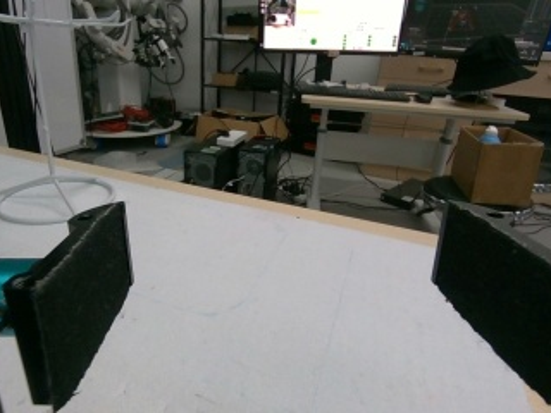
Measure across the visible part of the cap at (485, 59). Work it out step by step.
Actual size ≈ 16.8 cm
Edge pixels: (480, 39), (493, 86)
Size in the image = √((493 - 480)² + (86 - 39)²) = 49 px
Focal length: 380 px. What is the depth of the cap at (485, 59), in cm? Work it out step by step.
Distance = focal length · actual size / size in the image = 380 · 16.8 / 49 = 130.3 cm
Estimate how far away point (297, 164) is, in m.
2.806
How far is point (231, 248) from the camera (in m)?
0.376
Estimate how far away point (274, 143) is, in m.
1.959
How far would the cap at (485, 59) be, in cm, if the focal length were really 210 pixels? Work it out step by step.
Distance = focal length · actual size / size in the image = 210 · 16.8 / 49 = 72.0 cm
